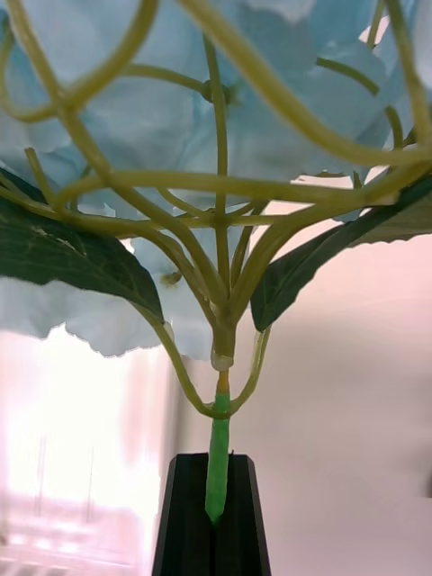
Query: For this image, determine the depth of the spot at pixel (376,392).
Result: about 31.3 cm
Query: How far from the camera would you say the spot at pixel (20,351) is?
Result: about 33.0 cm
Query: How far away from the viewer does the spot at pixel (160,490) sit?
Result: about 32.2 cm
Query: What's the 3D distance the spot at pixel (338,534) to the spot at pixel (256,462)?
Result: about 9.7 cm
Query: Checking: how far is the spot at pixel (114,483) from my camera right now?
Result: about 32.0 cm
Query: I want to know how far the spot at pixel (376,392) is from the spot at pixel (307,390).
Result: about 6.1 cm
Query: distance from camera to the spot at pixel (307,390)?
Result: about 31.8 cm
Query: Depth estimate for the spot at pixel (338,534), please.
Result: about 31.4 cm
